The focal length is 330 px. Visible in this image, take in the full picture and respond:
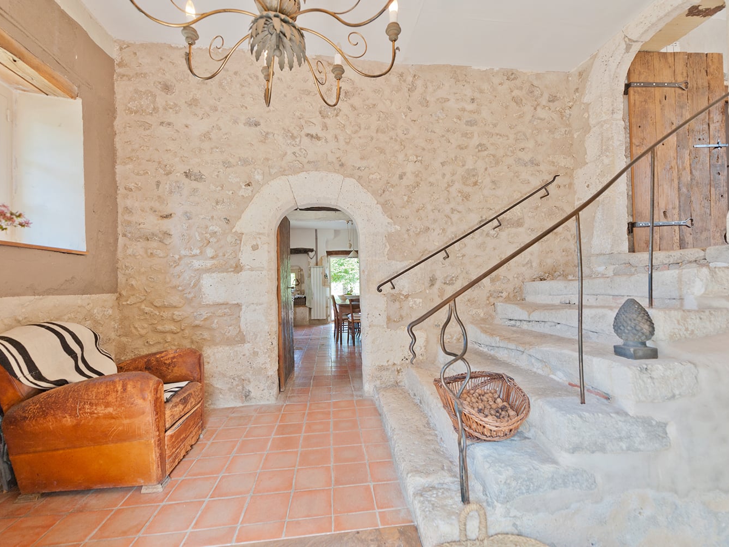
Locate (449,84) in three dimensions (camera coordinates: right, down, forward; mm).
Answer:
(839, -1849, 3264)

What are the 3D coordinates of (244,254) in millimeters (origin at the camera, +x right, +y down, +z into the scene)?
(-1067, -168, 2976)

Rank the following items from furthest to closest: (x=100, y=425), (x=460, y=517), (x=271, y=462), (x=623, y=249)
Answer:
(x=623, y=249) > (x=271, y=462) > (x=100, y=425) > (x=460, y=517)

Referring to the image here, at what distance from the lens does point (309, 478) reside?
1.86m

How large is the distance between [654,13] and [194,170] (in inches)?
156

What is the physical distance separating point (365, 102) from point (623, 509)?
330 cm

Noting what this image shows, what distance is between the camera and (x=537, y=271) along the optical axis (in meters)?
3.32

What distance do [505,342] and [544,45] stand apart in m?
2.74

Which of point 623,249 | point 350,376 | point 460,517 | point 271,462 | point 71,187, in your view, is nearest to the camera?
point 460,517

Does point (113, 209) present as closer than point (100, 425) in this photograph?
No

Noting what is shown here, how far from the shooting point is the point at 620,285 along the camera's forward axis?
7.35 ft

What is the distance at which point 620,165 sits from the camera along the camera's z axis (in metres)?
2.98

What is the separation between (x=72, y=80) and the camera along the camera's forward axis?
8.08 ft

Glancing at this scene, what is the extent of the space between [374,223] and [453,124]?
126 cm

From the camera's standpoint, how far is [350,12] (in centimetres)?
265

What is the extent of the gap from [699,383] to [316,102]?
3.21m

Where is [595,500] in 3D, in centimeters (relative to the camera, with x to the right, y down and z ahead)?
(92, 91, 133)

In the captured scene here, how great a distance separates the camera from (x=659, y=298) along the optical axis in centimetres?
198

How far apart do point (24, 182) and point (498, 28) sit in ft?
12.5

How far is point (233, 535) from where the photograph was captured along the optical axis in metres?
1.46

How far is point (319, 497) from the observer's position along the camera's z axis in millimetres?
1694

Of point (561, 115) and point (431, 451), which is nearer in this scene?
point (431, 451)

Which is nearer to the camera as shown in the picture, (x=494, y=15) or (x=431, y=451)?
(x=431, y=451)
